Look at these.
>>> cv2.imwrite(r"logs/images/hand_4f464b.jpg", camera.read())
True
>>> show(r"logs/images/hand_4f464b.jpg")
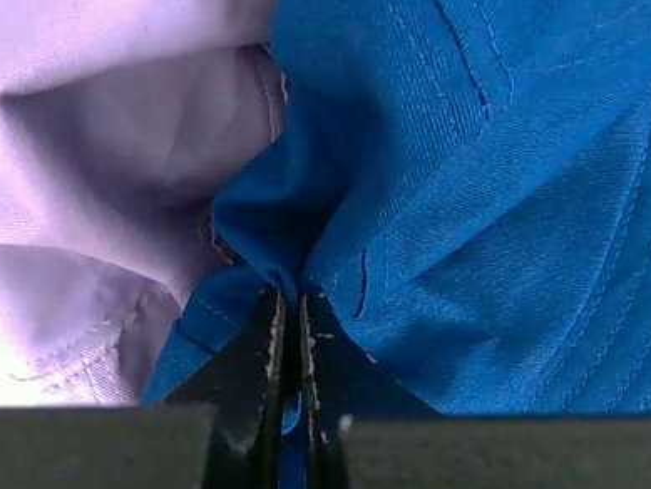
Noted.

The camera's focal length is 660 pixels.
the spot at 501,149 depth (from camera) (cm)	15.4
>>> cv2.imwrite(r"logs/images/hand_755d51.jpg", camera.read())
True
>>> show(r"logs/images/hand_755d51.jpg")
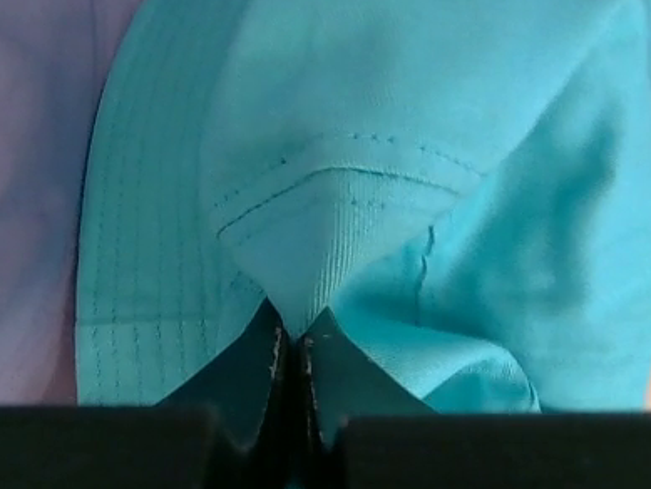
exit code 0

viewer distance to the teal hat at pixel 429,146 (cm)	13.2
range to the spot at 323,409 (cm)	8.0
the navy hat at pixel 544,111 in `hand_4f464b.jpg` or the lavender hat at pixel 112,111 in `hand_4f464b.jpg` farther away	navy hat
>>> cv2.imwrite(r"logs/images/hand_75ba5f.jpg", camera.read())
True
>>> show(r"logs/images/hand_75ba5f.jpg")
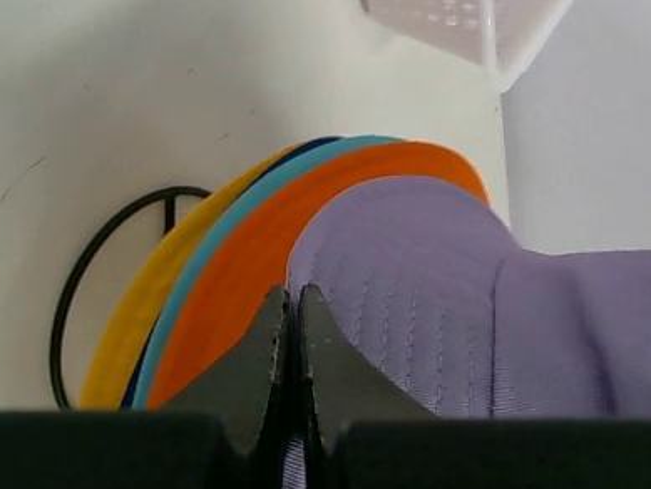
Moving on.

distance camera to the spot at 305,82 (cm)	41.3
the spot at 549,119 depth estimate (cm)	75.3
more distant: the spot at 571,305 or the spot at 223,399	spot at 571,305
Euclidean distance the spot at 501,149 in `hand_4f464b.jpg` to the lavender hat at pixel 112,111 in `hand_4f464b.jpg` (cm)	8.8
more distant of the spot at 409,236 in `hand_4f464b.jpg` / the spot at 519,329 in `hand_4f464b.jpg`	spot at 519,329 in `hand_4f464b.jpg`
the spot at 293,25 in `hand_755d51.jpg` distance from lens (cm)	13.7
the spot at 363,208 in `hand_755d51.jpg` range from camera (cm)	12.5
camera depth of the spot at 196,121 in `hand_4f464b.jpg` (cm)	15.1
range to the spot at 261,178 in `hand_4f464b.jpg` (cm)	14.5
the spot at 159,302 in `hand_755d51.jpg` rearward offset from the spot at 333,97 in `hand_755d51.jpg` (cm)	2.5
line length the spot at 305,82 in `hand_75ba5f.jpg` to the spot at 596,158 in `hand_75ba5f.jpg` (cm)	47.6
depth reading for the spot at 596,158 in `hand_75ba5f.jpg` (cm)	76.1
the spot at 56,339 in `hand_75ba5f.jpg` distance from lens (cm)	29.1
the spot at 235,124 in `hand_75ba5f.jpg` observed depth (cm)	36.4
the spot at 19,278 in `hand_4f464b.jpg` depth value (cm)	13.7
